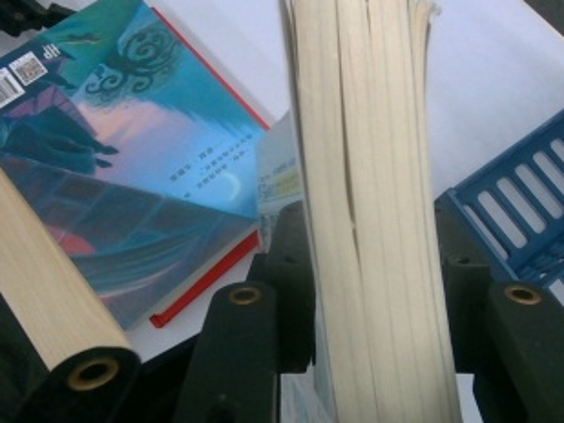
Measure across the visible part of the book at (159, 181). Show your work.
Actual size ~ 24.5 cm
Endpoints: (46, 32), (226, 269)
Size in pixels = sqrt((226 - 46)**2 + (269 - 32)**2) = 298 px
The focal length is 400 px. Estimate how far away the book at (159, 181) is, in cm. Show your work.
Depth = focal length * actual size / size in pixels = 400 * 24.5 / 298 = 32.9 cm
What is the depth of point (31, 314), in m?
0.323
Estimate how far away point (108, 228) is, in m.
0.285
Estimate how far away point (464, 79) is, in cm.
39.3
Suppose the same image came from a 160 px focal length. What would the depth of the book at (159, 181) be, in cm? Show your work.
Depth = focal length * actual size / size in pixels = 160 * 24.5 / 298 = 13.2 cm
